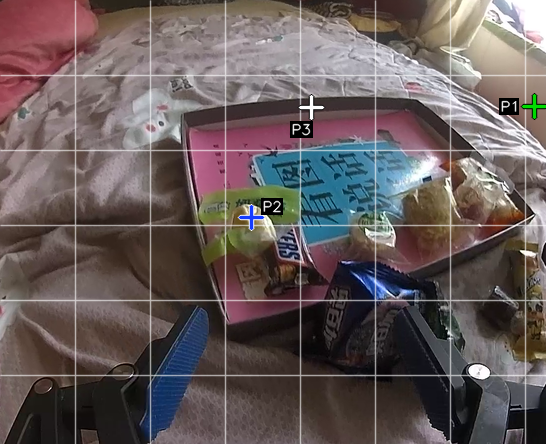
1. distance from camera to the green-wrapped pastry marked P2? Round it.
Around 19 cm.
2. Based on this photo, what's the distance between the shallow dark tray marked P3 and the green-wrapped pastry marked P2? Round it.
The distance is about 20 cm.
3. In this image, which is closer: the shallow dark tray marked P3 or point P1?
The shallow dark tray marked P3 is nearer.
